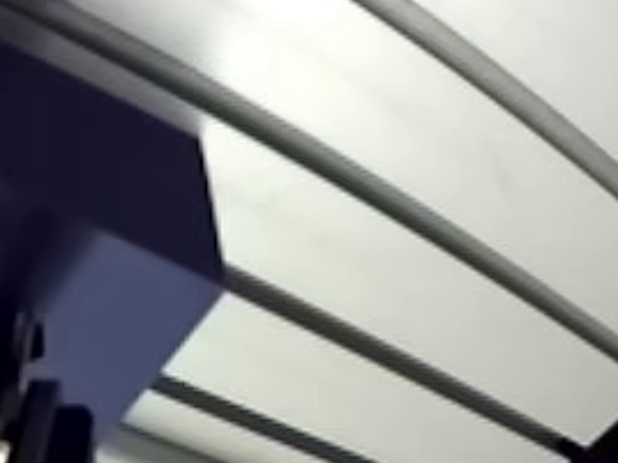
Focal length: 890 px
The spot at pixel (206, 282) has a depth from the camera of 192 mm.
In camera coordinates, the spot at pixel (261, 219) has a depth of 270 mm.
Of the pair the spot at pixel (400, 190) and the spot at pixel (197, 286), the one farther out is the spot at pixel (400, 190).
The image puts the spot at pixel (291, 224) at a depth of 274 mm.
The distance from the camera to the spot at pixel (157, 238) comes out to 191 mm.
